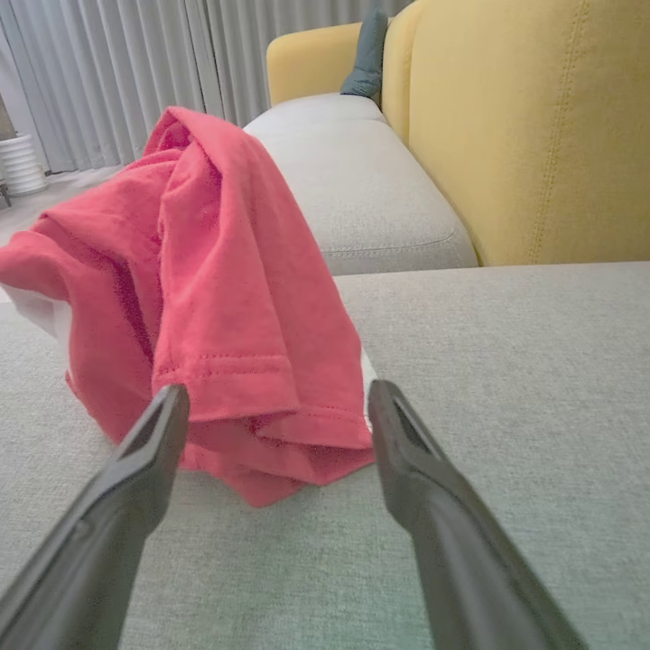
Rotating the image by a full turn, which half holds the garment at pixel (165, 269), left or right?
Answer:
Left.
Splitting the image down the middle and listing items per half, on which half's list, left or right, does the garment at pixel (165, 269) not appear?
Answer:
Right.
